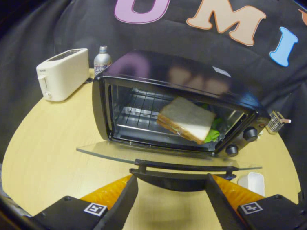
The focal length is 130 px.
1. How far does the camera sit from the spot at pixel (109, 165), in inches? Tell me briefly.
10.4 inches from the camera.
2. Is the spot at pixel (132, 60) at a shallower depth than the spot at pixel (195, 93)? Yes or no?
no
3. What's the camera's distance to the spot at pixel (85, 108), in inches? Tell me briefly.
I'd say 15.5 inches.
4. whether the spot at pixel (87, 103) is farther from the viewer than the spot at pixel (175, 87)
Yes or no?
yes
